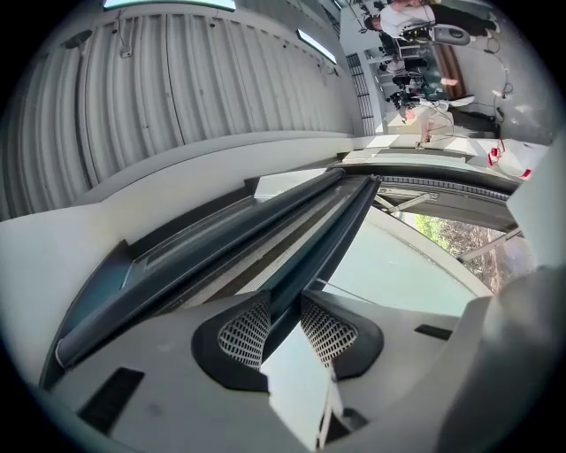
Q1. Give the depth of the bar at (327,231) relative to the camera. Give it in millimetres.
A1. 152 mm.

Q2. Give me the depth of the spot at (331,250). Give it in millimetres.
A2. 139 mm.

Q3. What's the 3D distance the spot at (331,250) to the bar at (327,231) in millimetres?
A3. 24 mm.

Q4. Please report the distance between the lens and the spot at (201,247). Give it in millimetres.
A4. 161 mm.

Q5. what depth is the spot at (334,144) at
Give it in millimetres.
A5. 1840 mm.

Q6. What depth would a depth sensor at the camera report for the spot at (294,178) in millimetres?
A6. 615 mm.

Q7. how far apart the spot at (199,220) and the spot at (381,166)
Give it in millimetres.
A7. 985 mm.

